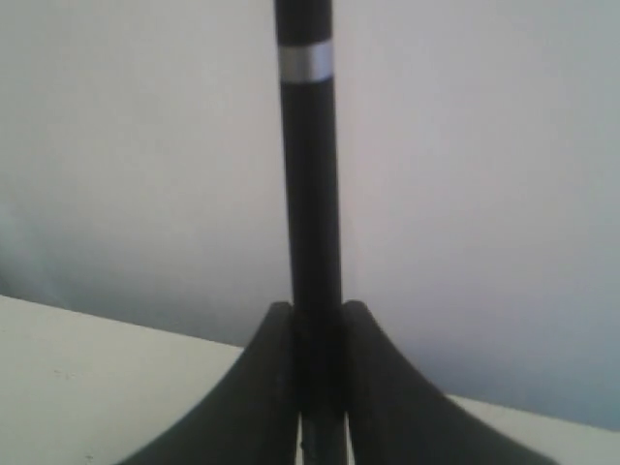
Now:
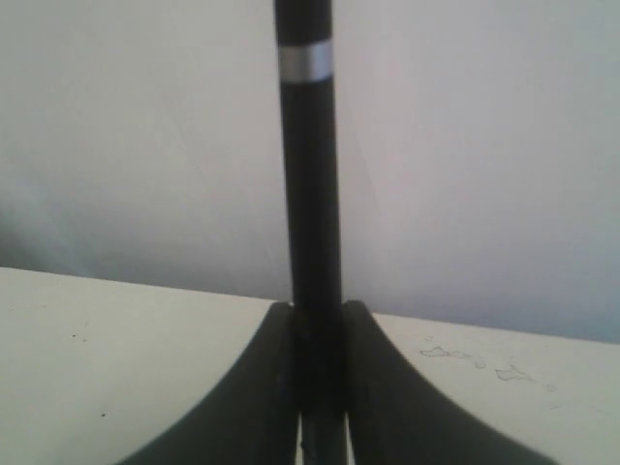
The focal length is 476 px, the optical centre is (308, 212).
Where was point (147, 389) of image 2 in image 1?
[128, 432]
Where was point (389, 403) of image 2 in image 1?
on the gripper
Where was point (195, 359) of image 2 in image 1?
[175, 404]
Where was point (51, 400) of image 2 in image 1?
[33, 436]
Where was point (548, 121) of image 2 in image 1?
[506, 216]
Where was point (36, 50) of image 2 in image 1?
[40, 92]
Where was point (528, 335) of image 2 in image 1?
[480, 403]
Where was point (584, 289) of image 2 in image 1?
[532, 358]
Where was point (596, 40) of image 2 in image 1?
[548, 157]
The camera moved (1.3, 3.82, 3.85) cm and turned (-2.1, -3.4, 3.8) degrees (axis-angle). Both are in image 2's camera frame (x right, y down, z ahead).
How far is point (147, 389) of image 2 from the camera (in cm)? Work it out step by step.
Match in image 1: (128, 432)
Lens distortion: small
With the camera's turn undone = (128, 432) rotated by (2.1, 3.4, -3.8) degrees = (176, 417)
Shift in x = 176 - 147 = 29 px
Pixels from centre = 176 - 308 = -132 px
Depth = (focal length × move right - pixels from centre × move ahead) / shift = (476 × 1.3 - (-132) × 3.85) / 29 = (618.8 - (-508.2)) / 29 = 1127 / 29 = 38.9 cm
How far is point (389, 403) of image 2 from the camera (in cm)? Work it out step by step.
Match in image 1: it moves with the camera, so can't triangulate
Depth by eye ≈ 7.4 cm
